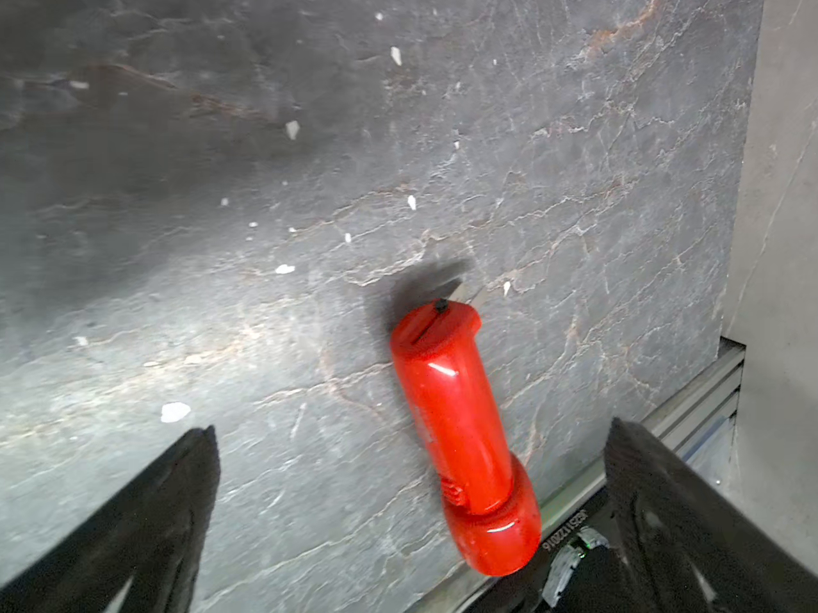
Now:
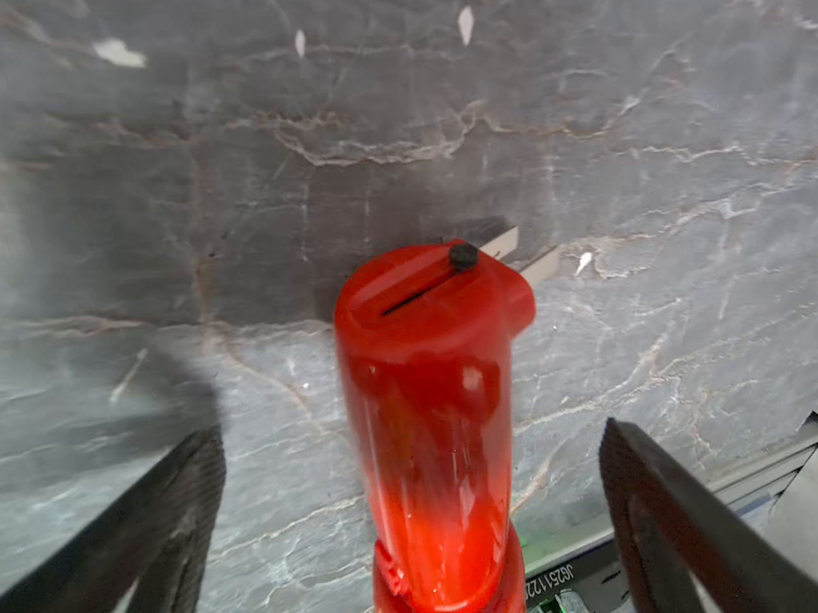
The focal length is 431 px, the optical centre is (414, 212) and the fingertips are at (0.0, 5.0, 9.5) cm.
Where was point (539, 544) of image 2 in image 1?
[553, 496]
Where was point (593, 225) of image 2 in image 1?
[504, 266]
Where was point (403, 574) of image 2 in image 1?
[460, 490]
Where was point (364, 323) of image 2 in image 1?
[404, 355]
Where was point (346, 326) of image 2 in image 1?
[398, 355]
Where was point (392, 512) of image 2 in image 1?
[448, 461]
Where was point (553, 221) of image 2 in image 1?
[481, 272]
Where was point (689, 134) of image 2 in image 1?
[537, 203]
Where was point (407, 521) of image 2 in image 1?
[456, 466]
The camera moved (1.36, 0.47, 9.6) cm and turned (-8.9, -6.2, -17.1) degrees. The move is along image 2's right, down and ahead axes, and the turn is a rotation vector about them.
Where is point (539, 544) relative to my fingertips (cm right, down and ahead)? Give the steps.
In image 1: (553, 496)
Lens distortion: small
With the camera's turn undone = (553, 496) rotated by (8.9, 6.2, 17.1) degrees = (514, 448)
Disparity in y = 448 - 544 = -96 px
Pixels from centre = 448 - 212 = 236 px
Depth = (focal length * move down - pixels from centre * move ahead) / disparity = (431 * 0.47 - 236 * 9.6) / (-96) = (202.57 - 2265.6) / (-96) = -2063.03 / (-96) = 21.5 cm
Right of the camera: about 6.2 cm
Down from the camera: about 15.5 cm
From the fingertips = (right, down, depth) - fingertips = (6.2, 15.5, 21.5) - (0.0, 5.0, 9.5) = (6.2, 10.5, 12.0) cm
Would closing now pinch that exact spot? no
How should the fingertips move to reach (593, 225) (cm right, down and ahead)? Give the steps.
In image 1: (504, 266)
Lens distortion: small
With the camera's turn undone = (504, 266) rotated by (8.9, 6.2, 17.1) degrees = (542, 232)
Disparity in x = 542 - 593 = -51 px
Pixels from centre = 542 - 414 = 128 px
Depth = (focal length * move right - pixels from centre * move ahead) / disparity = (431 * 1.36 - 128 * 9.6) / (-51) = (586.16 - 1228.8) / (-51) = -642.64 / (-51) = 12.6 cm
Right of the camera = (x - centre x) * depth / focal length = (593 - 414) * 12.6 / 431 = 5.2 cm
Down from the camera = (y - centre y) * depth / focal length = (225 - 212) * 12.6 / 431 = 0.4 cm
From the fingertips = (right, down, depth) - fingertips = (5.2, 0.4, 12.6) - (0.0, 5.0, 9.5) = (5.2, -4.6, 3.1) cm
Would closing now pinch that exact spot? no
